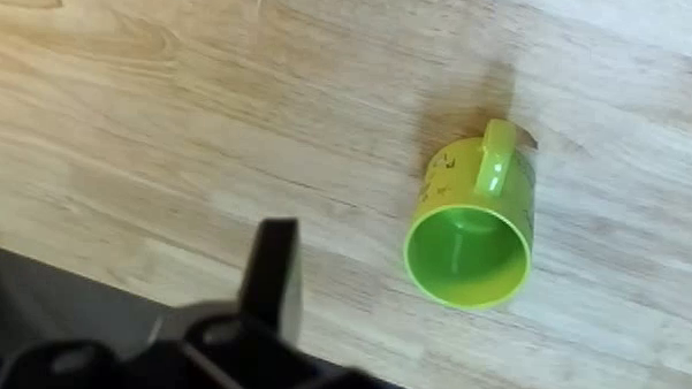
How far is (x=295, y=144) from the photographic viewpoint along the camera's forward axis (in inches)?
25.87

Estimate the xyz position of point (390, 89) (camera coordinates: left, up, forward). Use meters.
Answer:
(-0.033, 0.077, 0.613)

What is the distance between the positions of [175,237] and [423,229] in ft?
0.800

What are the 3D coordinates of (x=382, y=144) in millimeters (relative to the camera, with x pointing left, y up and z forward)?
(-28, 38, 639)

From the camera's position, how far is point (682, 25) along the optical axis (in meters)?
0.540

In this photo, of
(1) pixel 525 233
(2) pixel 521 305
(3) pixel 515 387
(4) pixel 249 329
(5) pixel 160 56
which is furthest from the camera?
(3) pixel 515 387

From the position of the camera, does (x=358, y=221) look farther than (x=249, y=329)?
Yes

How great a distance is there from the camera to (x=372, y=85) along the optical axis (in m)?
0.615

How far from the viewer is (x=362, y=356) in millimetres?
761

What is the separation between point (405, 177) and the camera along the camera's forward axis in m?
0.651

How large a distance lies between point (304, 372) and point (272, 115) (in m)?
0.552

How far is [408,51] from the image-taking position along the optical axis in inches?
23.38

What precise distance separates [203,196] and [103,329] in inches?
42.24

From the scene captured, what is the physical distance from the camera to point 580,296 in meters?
0.673

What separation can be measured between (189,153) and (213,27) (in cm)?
11.5

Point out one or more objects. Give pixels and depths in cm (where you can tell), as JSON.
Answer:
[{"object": "handle", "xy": [495, 161], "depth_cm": 54.1}, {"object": "yellow mug", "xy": [471, 221]}]

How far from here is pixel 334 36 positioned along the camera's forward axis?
1.970ft

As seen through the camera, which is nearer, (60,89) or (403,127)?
(403,127)
